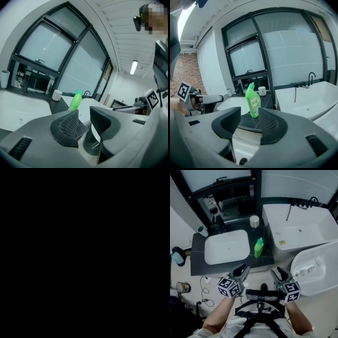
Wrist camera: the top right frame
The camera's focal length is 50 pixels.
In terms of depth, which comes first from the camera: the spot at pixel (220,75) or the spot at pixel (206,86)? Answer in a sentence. Comparing the spot at pixel (220,75) and the spot at pixel (206,86), the smaller distance from the camera belongs to the spot at pixel (220,75).
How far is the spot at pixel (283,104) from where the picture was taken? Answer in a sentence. Measured from the camera, the spot at pixel (283,104) is 0.588 m away.
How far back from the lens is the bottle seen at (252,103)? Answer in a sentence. The photo places the bottle seen at (252,103) at a depth of 0.274 m.
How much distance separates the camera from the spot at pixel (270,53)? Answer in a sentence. From where the picture was taken, the spot at pixel (270,53) is about 0.911 m away.
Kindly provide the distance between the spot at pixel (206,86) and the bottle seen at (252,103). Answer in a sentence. The bottle seen at (252,103) lies at a distance from the spot at pixel (206,86) of about 1.946 m.
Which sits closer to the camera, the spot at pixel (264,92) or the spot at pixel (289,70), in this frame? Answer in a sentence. The spot at pixel (264,92) and the spot at pixel (289,70) differ in depth, and the closer of them is the spot at pixel (264,92).
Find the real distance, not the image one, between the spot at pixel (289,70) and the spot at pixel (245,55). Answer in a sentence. The actual distance between the spot at pixel (289,70) and the spot at pixel (245,55) is close to 1.024 m.
